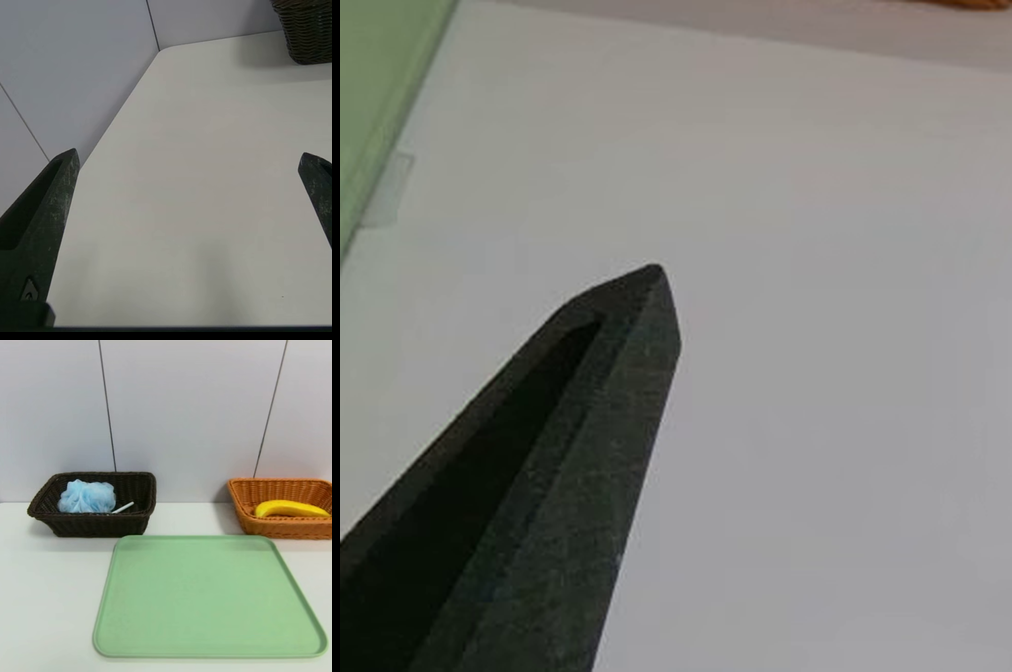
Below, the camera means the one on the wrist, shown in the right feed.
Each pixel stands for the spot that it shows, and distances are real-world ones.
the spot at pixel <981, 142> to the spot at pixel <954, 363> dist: 10.2 cm
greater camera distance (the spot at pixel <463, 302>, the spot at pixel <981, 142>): the spot at pixel <981, 142>
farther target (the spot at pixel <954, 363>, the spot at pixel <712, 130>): the spot at pixel <712, 130>
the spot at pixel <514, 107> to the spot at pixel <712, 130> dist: 5.2 cm
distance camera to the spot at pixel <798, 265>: 34.2 cm
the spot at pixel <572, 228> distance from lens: 34.8 cm
